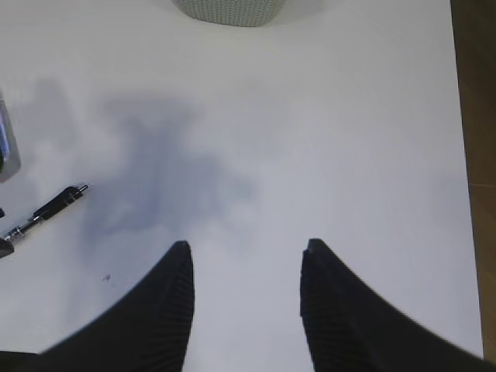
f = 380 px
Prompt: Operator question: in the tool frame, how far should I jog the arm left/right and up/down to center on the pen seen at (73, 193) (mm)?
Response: 173 millimetres left, 109 millimetres down

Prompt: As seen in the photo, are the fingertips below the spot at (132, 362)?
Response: no

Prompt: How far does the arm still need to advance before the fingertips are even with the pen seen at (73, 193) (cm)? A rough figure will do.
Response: ~25 centimetres

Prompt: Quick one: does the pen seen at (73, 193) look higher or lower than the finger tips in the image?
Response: higher

